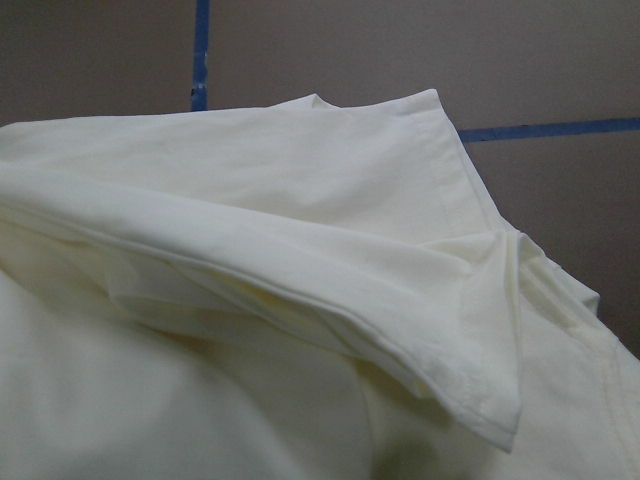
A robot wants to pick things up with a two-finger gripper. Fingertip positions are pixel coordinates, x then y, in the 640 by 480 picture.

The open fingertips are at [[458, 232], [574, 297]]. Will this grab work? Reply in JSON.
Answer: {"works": false, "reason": "slips"}

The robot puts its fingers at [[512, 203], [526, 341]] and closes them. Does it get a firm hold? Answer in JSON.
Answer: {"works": false, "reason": "slips"}

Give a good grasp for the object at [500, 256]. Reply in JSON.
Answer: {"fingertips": [[478, 304], [546, 227]]}

